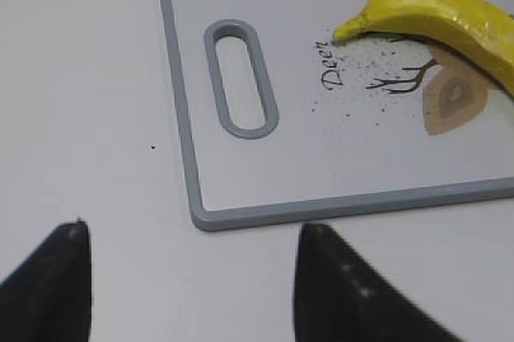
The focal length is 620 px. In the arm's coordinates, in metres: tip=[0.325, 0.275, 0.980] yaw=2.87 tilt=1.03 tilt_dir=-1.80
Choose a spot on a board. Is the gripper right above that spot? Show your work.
Board: pixel (181, 73)
Going straight down, the gripper lands: below the picture
Error right in the picture ≈ -0.016 m
Error up in the picture ≈ 0.228 m
Picture right, in the arm's axes = (cos(yaw), sin(yaw)) = (cos(2.87), sin(2.87)) = (-0.963, 0.268)
Picture up, in the arm's axes = (-sin(yaw), cos(yaw)) = (-0.268, -0.963)
Move = error right × picture right + error up × picture up = -0.016 × (-0.963, 0.268) + 0.228 × (-0.268, -0.963) = (-0.046, -0.224) m
New position = tip + move = (0.325, 0.275) + (-0.046, -0.224) = (0.279, 0.051) m
Distance to move = √((-0.046)² + (-0.224)²) = 0.229 m
Lined up (within 0.02 m)? 0.229 ≥ 0.02, so no
